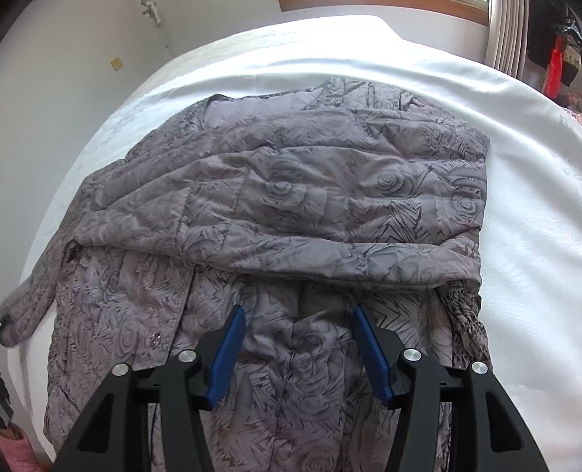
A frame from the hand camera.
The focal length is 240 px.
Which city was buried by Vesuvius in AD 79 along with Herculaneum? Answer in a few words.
Pompeii
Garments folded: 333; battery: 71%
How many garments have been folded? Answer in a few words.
333 garments
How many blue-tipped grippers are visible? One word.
Two
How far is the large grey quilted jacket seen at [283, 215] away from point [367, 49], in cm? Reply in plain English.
They're about 41.5 cm apart.
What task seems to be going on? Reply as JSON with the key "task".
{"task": "folding a jacket"}
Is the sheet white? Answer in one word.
Yes
